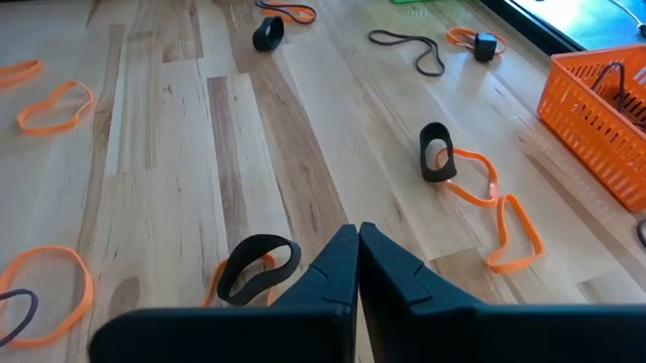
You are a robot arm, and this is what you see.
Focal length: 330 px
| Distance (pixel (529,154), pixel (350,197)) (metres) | 0.17 |
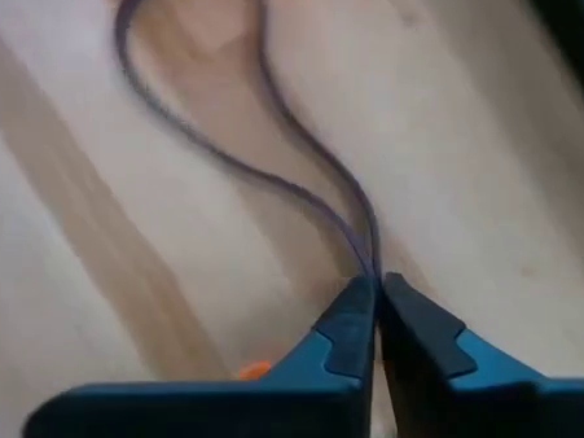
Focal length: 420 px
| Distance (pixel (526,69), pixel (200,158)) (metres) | 0.10 |
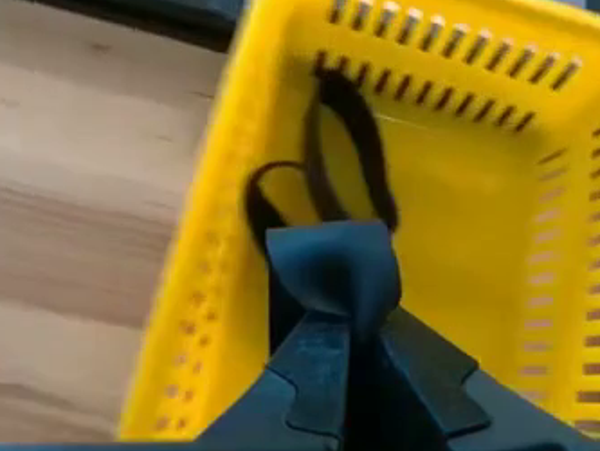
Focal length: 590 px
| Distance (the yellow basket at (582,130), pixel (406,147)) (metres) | 0.05 |
